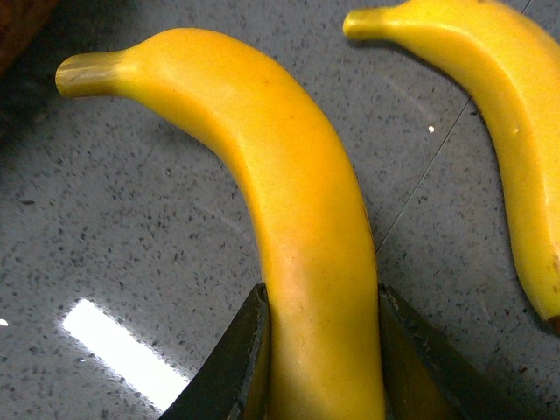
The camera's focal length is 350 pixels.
between the banana seen at (x=297, y=220) and pixel (x=77, y=125) which is further from camera
Answer: Pixel (x=77, y=125).
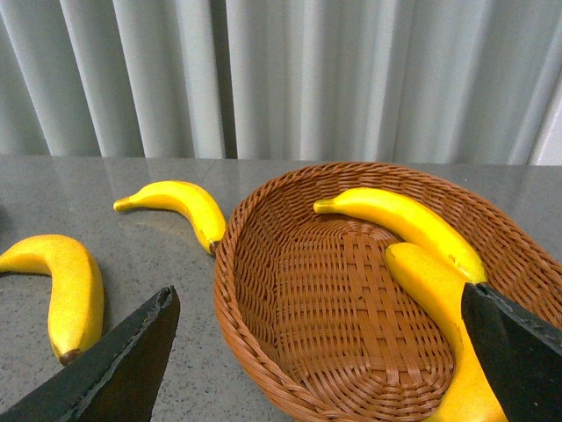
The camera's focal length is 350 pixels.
between pixel (x=3, y=251) and the banana basket seen at (x=246, y=290) which is further from camera
Answer: Pixel (x=3, y=251).
